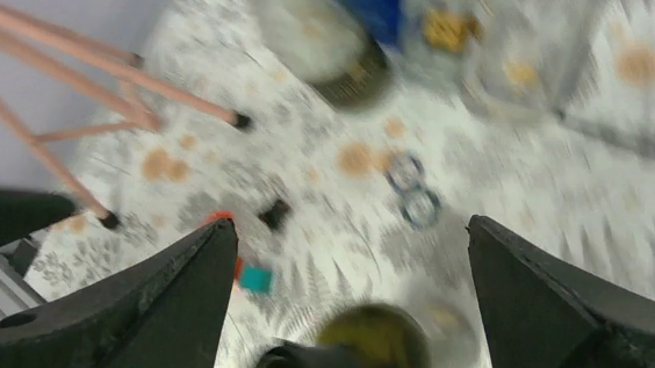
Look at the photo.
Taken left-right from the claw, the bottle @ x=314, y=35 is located 3.2 centimetres left.
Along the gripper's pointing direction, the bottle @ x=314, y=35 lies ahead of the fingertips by 26.3 centimetres.
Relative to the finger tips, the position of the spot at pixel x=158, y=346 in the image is lower.
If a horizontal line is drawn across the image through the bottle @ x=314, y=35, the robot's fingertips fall below it.
